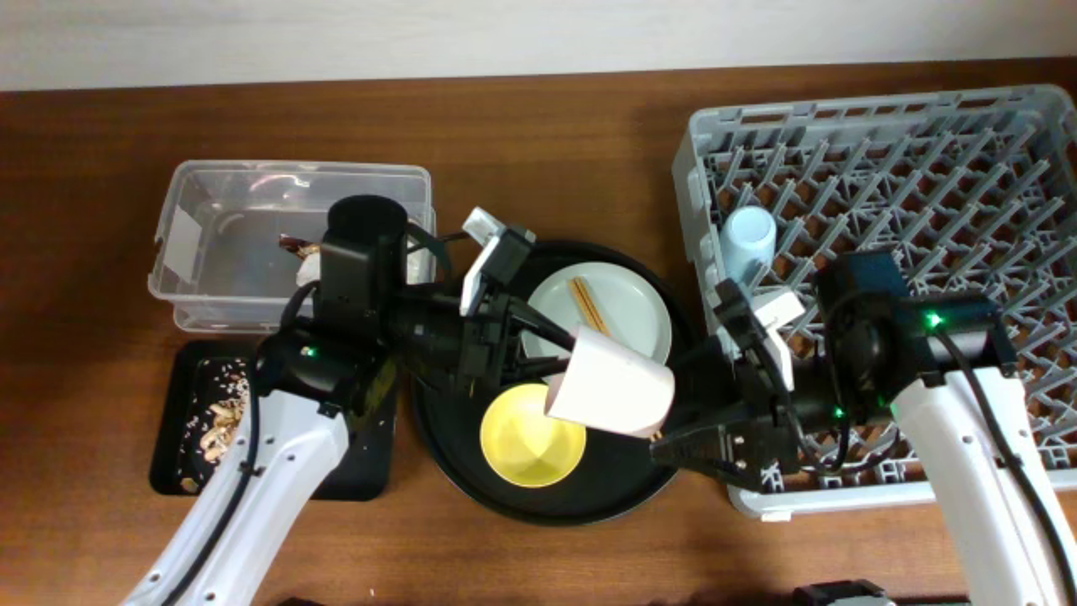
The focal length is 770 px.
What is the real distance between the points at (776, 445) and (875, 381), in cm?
8.6
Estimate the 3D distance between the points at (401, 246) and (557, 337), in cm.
14.1
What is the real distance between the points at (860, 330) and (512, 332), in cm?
24.7
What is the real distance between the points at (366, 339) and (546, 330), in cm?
13.7
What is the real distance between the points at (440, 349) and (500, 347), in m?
0.05
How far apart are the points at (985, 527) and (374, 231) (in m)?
0.42
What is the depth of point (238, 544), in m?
0.45
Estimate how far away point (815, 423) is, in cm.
56.0
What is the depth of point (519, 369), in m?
0.61
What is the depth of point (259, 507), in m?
0.46
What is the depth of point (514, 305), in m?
0.60
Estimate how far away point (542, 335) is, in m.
0.60
